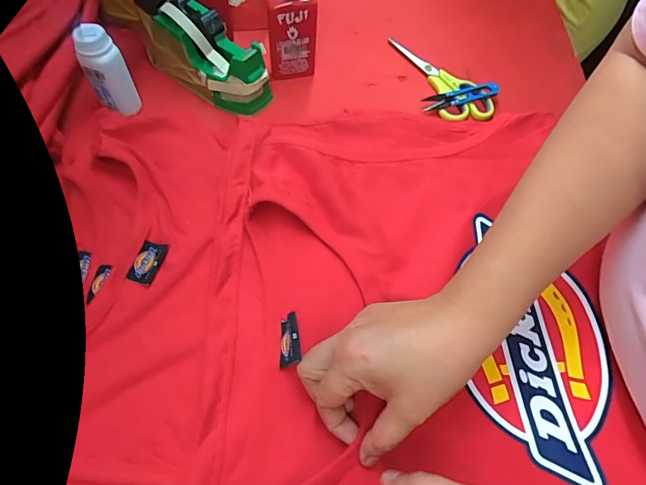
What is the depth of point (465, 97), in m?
0.526
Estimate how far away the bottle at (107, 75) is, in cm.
45.7
